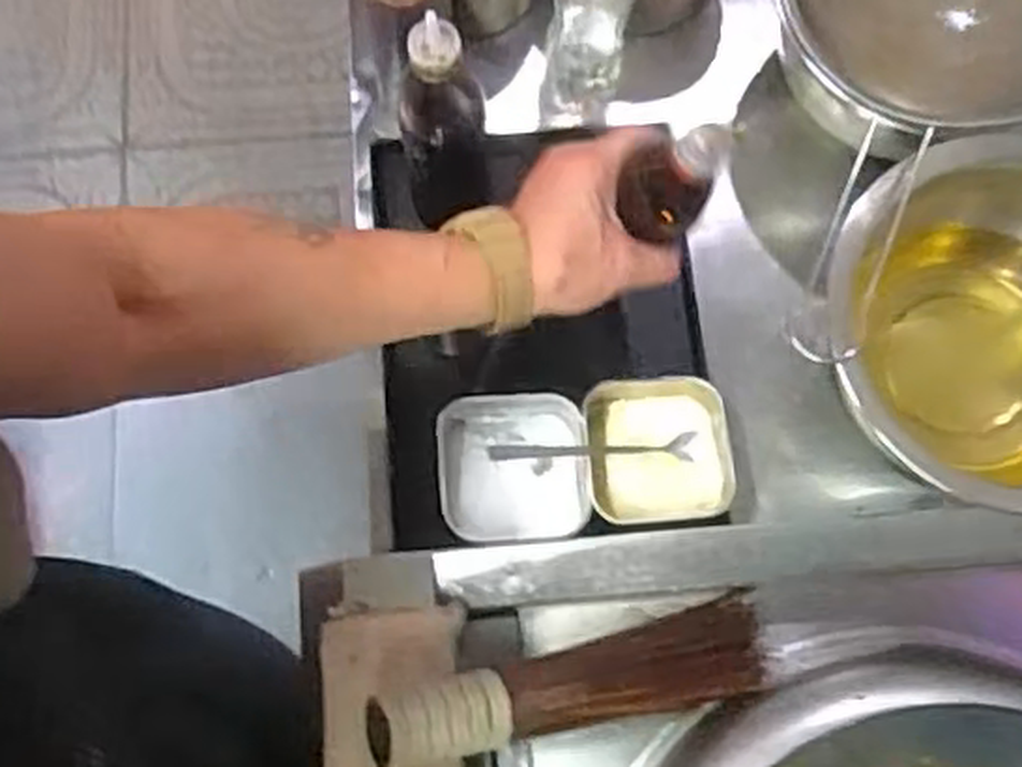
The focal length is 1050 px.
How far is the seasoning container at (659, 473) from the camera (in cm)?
78.7
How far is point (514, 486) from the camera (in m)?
0.76
